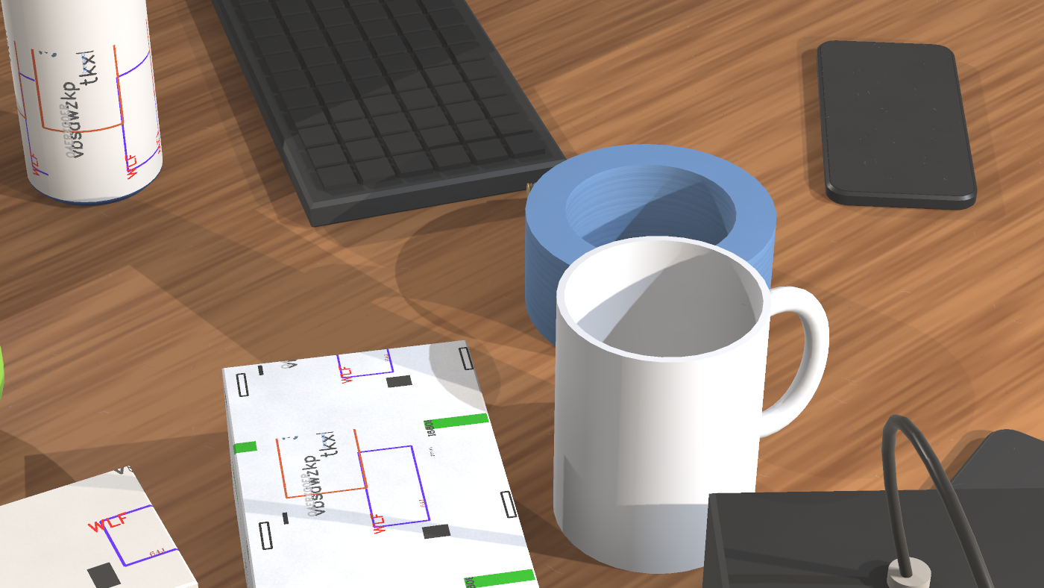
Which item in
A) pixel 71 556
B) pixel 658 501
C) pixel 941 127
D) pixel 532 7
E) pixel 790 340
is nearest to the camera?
pixel 71 556

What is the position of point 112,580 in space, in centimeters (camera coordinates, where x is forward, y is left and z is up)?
(75.2, 13.9, -9.7)

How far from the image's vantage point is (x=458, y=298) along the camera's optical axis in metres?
1.011

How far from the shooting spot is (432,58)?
3.786 feet

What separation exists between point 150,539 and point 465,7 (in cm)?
50.9

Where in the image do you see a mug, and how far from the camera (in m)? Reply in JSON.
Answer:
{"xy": [665, 410], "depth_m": 0.816}

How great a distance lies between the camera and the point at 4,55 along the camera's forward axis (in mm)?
1189

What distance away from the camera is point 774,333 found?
3.250 feet

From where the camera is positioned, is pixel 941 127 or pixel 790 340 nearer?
pixel 790 340

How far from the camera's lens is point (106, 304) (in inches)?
39.63

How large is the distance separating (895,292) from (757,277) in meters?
0.189

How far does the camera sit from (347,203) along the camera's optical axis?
3.455 ft

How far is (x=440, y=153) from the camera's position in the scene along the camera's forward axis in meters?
1.080

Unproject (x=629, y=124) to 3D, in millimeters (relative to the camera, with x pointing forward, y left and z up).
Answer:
(1134, -55, 86)

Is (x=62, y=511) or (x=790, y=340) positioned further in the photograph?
(x=790, y=340)

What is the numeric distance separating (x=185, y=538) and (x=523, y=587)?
17.9cm

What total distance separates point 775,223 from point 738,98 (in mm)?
193

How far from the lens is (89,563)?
2.488 feet
